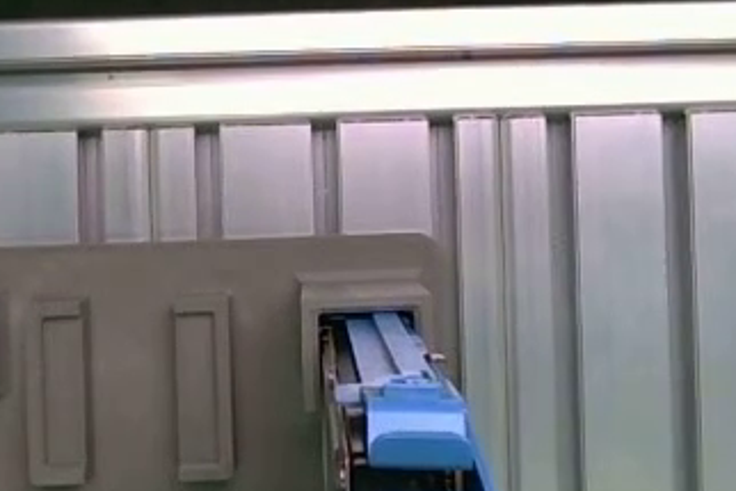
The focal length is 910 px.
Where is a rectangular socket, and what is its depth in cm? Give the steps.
Position in the image: (204, 314)
Endpoints: (201, 295), (206, 480)
Apparent size = √((206 - 201)² + (480 - 295)²) = 185 px
Physical size ≈ 5.9 cm
Distance = focal length · physical size / apparent size = 910 · 5.9 / 185 = 29.0 cm
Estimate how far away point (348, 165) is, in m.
0.306
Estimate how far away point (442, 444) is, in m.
0.148
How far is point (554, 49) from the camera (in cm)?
30.8
